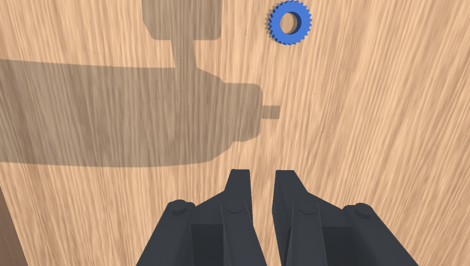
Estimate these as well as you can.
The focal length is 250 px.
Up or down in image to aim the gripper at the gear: up
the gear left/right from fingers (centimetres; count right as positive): 3.1
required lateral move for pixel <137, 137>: left
